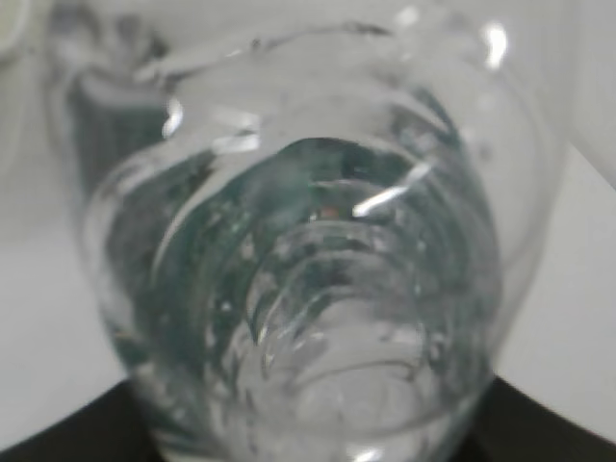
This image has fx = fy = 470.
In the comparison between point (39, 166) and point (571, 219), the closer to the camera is point (39, 166).
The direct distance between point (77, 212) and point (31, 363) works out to 7.5 centimeters.
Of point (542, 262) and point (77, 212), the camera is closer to point (77, 212).
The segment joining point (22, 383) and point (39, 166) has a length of 10.6 centimeters.
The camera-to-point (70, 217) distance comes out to 24.2 centimeters.
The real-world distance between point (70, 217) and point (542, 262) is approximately 35.4 centimeters.
